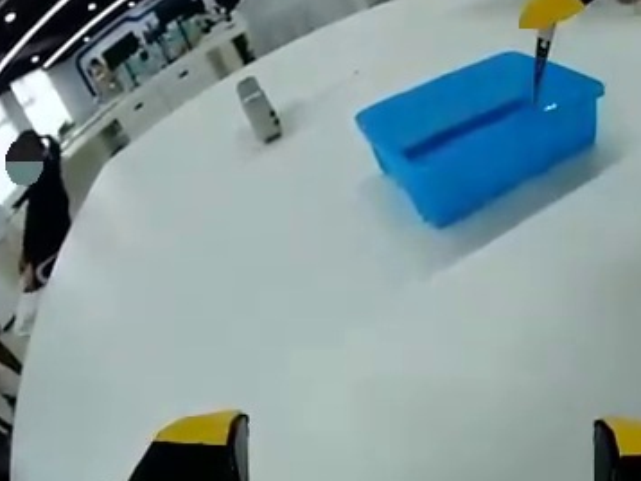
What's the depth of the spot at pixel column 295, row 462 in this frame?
The scene depth at the spot at pixel column 295, row 462 is 18.4 cm.
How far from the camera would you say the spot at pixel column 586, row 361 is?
The spot at pixel column 586, row 361 is at a depth of 14.5 cm.
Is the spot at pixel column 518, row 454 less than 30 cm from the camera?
yes
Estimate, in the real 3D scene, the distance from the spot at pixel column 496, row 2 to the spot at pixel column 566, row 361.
Measured point to point, the spot at pixel column 496, row 2 and the spot at pixel column 566, row 361 are 76.1 cm apart.
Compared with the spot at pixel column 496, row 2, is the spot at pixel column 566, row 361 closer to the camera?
yes
